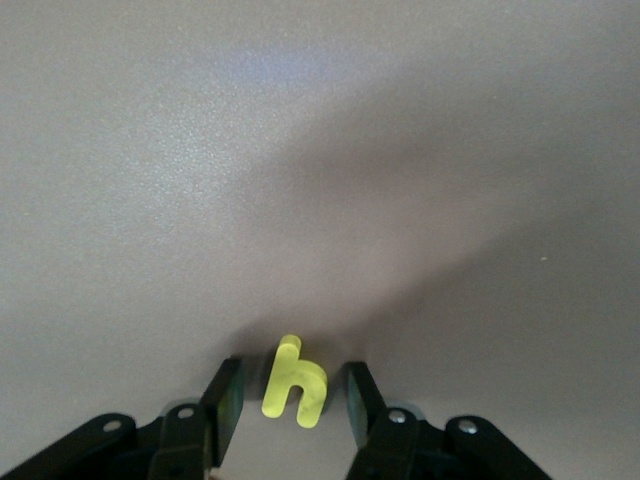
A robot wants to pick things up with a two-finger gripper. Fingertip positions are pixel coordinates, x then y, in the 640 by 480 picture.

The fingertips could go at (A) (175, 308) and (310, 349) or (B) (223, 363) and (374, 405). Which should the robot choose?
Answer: B

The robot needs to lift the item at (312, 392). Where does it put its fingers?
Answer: [[244, 364], [355, 396]]

